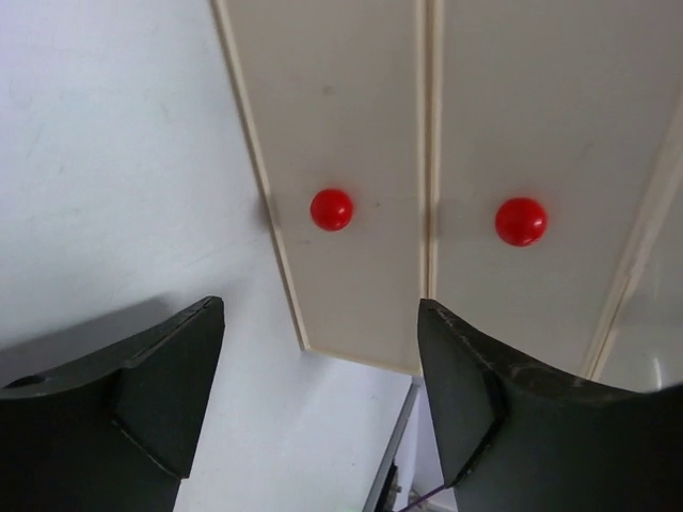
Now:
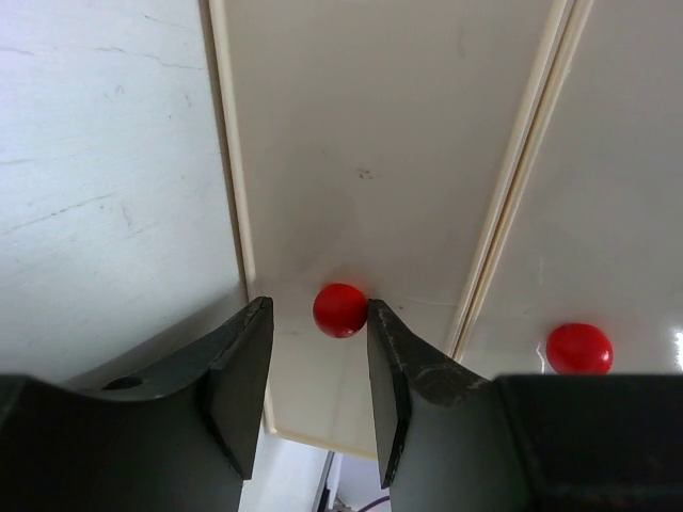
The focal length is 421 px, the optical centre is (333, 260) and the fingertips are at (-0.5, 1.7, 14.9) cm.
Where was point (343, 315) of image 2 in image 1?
[333, 212]
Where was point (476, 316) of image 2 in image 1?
[436, 203]
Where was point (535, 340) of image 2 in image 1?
[487, 220]
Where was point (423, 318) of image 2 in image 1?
[398, 212]
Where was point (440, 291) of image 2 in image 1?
[404, 185]
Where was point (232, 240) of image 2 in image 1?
[248, 163]
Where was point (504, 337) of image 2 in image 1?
[460, 220]
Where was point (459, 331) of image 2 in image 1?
[425, 219]
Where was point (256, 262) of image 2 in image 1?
[269, 180]
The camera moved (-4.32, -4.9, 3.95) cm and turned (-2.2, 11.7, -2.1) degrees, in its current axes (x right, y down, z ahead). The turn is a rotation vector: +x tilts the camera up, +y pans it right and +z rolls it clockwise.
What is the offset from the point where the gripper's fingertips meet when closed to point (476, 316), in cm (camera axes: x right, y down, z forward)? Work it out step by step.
In image 1: (436, 203)
Lens distortion: small
Corrected for the turn = (436, 203) rotated by (2.2, -11.7, 2.1) degrees = (351, 190)
Parallax in y = 190 - 316 = -126 px
Pixels from centre = 190 - 260 = -70 px
Depth = (focal length × move down - pixels from centre × move ahead) / parallax = (421 × (-4.9) - (-70) × 3.95) / (-126) = (-2062.9 - (-276.5)) / (-126) = -1786.4 / (-126) = 14.2 cm
Right of the camera = (x - centre x) × depth / focal length = (476 - 333) × 14.2 / 421 = 4.8 cm
Down from the camera = (y - centre y) × depth / focal length = (316 - 260) × 14.2 / 421 = 1.9 cm
From the fingertips = (right, down, depth) - fingertips = (4.8, 1.9, 14.2) - (-0.5, 1.7, 14.9) = (5.3, 0.2, -0.7) cm
Between the fingers? no
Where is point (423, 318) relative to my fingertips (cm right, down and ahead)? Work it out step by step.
In image 1: (398, 212)
Lens distortion: small
Corrected for the turn = (398, 212) rotated by (2.2, -11.7, 2.1) degrees = (314, 197)
Parallax in y = 197 - 318 = -121 px
Pixels from centre = 197 - 260 = -63 px
Depth = (focal length × move down - pixels from centre × move ahead) / parallax = (421 × (-4.9) - (-63) × 3.95) / (-121) = (-2062.9 - (-248.85)) / (-121) = -1814.05 / (-121) = 15.0 cm
Right of the camera = (x - centre x) × depth / focal length = (423 - 333) × 15.0 / 421 = 3.2 cm
Down from the camera = (y - centre y) × depth / focal length = (318 - 260) × 15.0 / 421 = 2.1 cm
From the fingertips = (right, down, depth) - fingertips = (3.2, 2.1, 15.0) - (-0.5, 1.7, 14.9) = (3.7, 0.4, 0.1) cm
Between the fingers? maybe
